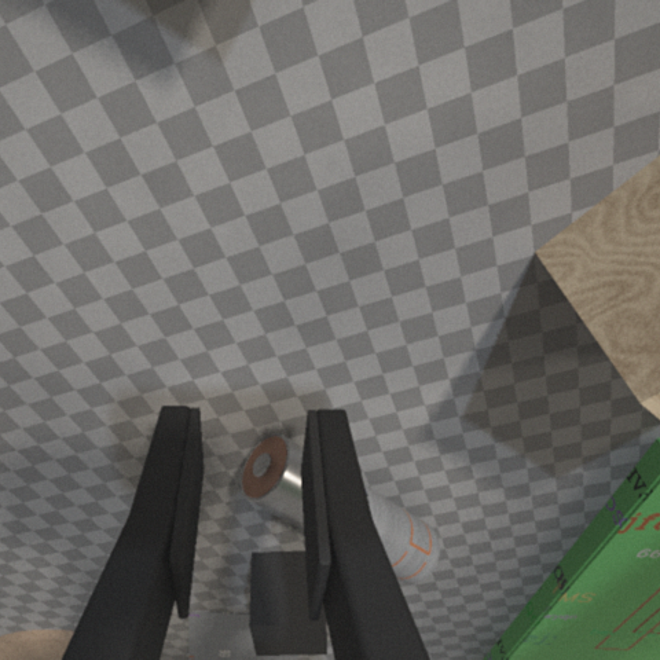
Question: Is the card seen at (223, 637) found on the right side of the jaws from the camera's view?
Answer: No.

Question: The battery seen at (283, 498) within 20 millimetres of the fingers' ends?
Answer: No.

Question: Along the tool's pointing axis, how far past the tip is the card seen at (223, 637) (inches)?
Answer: Roughly 1.0 inches.

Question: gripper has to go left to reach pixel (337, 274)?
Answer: No.

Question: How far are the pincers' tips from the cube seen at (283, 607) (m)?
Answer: Roughly 0.098 metres.

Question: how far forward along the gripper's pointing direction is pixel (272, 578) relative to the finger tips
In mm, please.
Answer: Roughly 16 millimetres.

